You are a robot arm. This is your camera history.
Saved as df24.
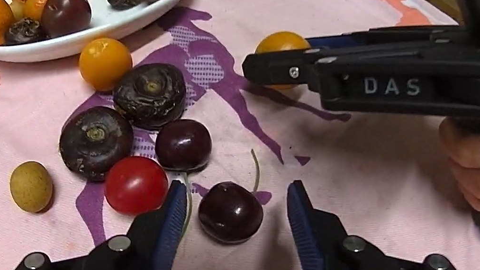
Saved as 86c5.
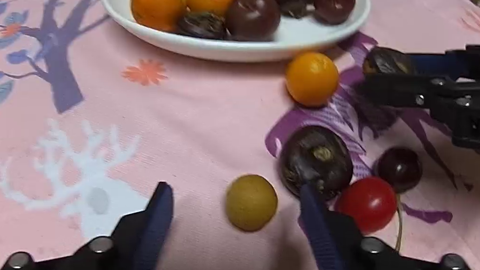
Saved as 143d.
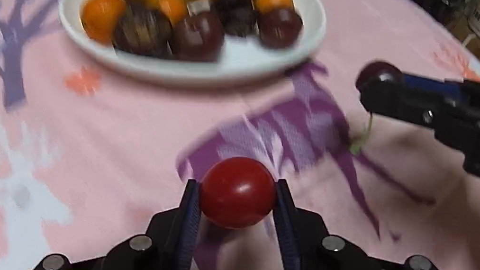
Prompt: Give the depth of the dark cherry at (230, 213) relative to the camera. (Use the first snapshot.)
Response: around 123 mm

